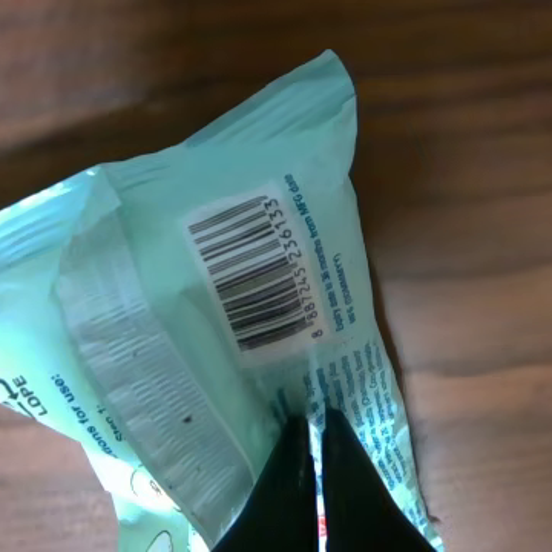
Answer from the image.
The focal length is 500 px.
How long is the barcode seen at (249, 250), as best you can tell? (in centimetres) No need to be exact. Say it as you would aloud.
three centimetres

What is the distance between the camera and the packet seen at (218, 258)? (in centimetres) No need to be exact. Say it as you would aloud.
nine centimetres

